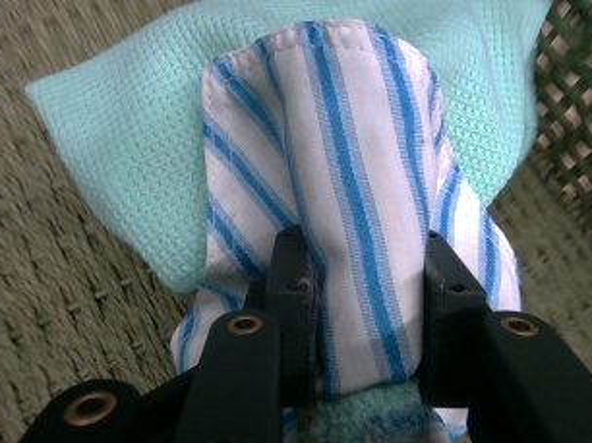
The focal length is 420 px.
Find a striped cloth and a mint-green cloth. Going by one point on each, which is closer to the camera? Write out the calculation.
Striped cloth: pixel (331, 159), depth ≈ 8.4 cm
Mint-green cloth: pixel (118, 105), depth ≈ 10.7 cm
Depths: 8.4 < 10.7
Closer to the camera: striped cloth
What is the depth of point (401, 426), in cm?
8.2
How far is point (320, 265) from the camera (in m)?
0.088
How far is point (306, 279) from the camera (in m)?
0.081
